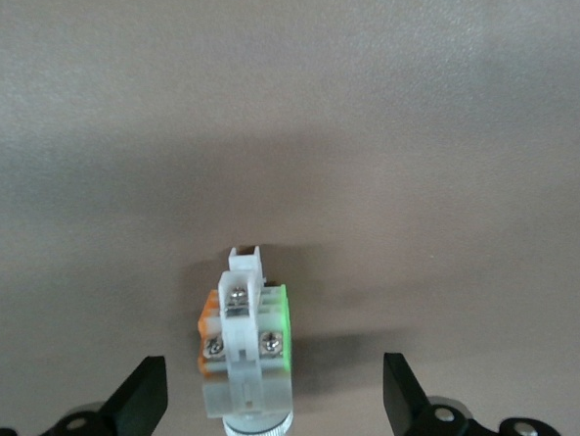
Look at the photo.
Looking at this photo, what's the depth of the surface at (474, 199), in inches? approx. 5.6 inches
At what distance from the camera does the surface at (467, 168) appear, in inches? approx. 5.5 inches
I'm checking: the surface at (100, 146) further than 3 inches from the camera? yes
